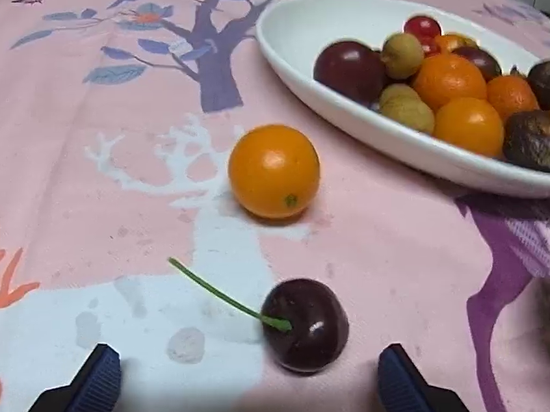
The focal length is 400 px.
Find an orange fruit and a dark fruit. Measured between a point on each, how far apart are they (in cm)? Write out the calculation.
Orange fruit: pixel (272, 167), depth ≈ 14.7 cm
Dark fruit: pixel (305, 302), depth ≈ 11.8 cm
Gap across the image ≈ 4.7 cm
Depth gap = 14.7 - 11.8 = 2.9 cm
Straight-line distance = √(gap across the image² + depth gap²) = √(4.7² + 2.9²) = 5.5 cm
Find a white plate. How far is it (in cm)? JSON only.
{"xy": [294, 29], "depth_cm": 25.5}
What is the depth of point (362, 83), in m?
0.187
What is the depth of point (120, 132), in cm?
20.2
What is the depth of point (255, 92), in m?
0.228
